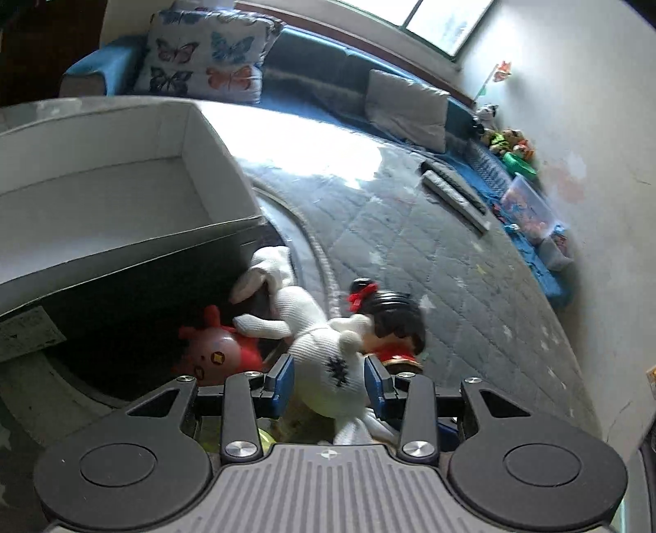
<question>From the camera, how far is the grey quilted cover at (431, 254)? Measure in meters. Format: JSON</question>
<answer>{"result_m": 0.373}</answer>
<question>From the camera, how far is the grey cardboard box at (123, 197)? Measure in meters. Format: JSON</question>
<answer>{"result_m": 0.221}</answer>
<question>From the camera, how far is the butterfly cushion at (205, 53)? Measure in meters. Format: JSON</question>
<answer>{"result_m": 0.979}</answer>
<question>From the camera, how far is the white knitted plush rabbit at (324, 369)? Measure in meters. Format: JSON</question>
<answer>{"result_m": 0.161}</answer>
<question>From the camera, how far is the surface at (536, 458)? Measure in meters. Format: JSON</question>
<answer>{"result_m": 0.049}</answer>
<question>From the camera, how far is the surface at (238, 87)? Measure in meters. Format: JSON</question>
<answer>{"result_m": 1.117}</answer>
